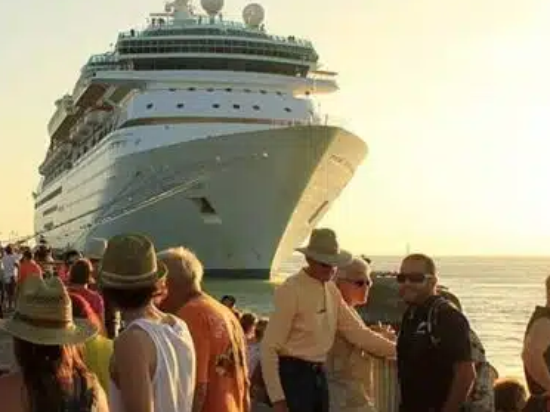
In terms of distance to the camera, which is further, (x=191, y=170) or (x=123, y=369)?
(x=191, y=170)

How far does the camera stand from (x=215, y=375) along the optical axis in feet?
16.3

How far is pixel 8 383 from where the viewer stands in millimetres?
3147

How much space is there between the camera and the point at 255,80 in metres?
50.3

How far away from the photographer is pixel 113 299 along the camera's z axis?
13.1 feet

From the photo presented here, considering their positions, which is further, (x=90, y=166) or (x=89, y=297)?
(x=90, y=166)

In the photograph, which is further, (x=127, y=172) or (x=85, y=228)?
(x=85, y=228)

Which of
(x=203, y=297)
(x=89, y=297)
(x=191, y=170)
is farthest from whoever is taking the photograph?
(x=191, y=170)

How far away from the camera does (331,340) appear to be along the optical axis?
6.69m

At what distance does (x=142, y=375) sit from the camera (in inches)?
147

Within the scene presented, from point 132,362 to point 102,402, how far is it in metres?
0.40

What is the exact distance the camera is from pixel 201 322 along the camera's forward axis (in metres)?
4.88

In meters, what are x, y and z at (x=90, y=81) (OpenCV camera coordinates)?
(-8.48, -5.73, 50.94)

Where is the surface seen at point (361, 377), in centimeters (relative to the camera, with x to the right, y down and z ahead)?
(57, 115, 752)

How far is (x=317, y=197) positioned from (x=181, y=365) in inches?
1794

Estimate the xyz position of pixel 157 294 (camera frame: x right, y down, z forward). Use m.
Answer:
(-0.45, 0.34, 4.25)

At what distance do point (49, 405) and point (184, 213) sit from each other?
45.4 metres

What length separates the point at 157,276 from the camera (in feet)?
13.7

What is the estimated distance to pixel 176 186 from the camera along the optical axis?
4674 cm

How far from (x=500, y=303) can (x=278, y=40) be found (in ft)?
80.8

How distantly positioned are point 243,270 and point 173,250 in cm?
4583

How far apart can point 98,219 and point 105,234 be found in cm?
114

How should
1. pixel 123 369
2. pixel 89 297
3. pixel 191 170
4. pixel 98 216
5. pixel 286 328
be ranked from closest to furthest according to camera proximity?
1. pixel 123 369
2. pixel 286 328
3. pixel 89 297
4. pixel 191 170
5. pixel 98 216
